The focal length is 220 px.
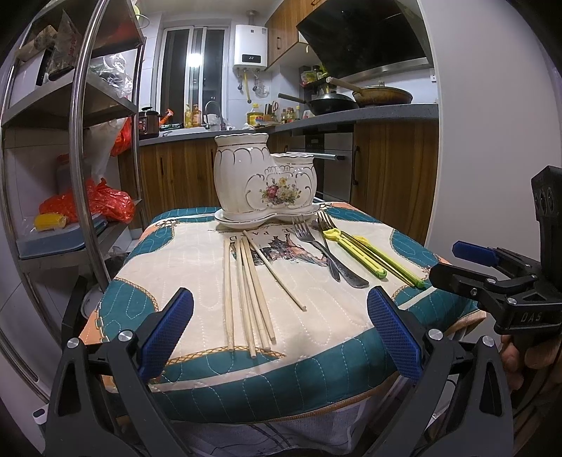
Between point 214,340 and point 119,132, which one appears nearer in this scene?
point 214,340

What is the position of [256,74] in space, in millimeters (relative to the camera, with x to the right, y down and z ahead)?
(-235, -1642, 1847)

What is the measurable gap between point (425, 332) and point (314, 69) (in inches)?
81.01

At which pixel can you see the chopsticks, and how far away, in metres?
[249, 291], 0.197 metres

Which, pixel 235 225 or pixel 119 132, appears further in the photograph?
pixel 119 132

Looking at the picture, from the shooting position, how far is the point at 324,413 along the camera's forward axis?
129mm

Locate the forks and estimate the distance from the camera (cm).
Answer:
(342, 269), 23.1 cm

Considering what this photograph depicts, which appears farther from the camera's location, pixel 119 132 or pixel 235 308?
pixel 119 132

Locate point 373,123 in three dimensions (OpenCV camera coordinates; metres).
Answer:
(0.324, -0.364, 0.624)

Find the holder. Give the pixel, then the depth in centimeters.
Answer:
[263, 175], 31.0 centimeters

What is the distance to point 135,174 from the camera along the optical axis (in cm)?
78.8

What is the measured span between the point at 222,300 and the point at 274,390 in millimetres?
93

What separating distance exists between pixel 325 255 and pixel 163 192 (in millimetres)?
1582

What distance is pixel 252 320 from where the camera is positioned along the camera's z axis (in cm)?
16.2

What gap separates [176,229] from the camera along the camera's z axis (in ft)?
1.120

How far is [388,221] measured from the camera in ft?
2.156

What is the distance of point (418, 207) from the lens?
531mm

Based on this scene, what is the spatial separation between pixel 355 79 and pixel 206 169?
1321 mm

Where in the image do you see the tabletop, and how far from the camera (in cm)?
(196,369), 11.8 cm

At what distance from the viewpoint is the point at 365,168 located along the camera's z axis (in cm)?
71.8

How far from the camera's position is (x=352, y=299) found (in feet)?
0.598
